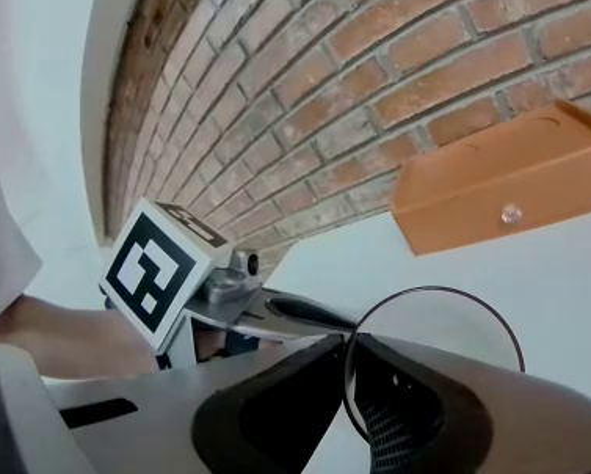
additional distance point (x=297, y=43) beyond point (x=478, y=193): 122 mm
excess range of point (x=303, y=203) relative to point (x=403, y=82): 252 mm
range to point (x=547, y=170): 130 mm
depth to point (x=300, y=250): 555 mm
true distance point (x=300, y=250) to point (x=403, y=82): 402 mm
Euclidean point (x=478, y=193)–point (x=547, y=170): 69 mm
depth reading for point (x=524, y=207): 161 mm
